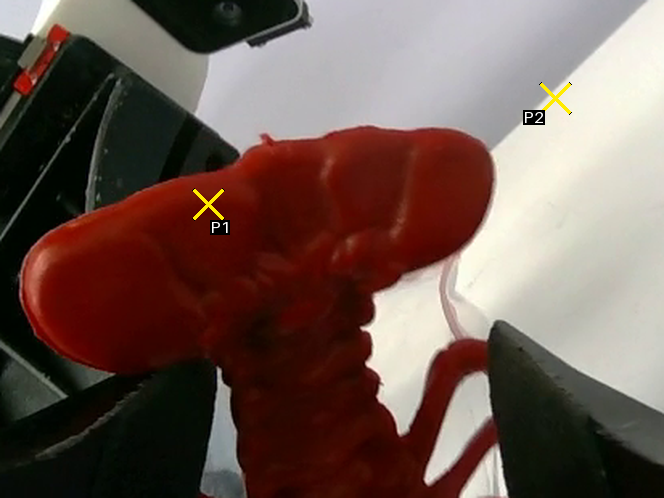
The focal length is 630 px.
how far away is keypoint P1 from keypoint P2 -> Close to 25.9 in.
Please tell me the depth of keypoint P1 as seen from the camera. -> 4.7 in.
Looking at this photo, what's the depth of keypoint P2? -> Its depth is about 27.3 in.
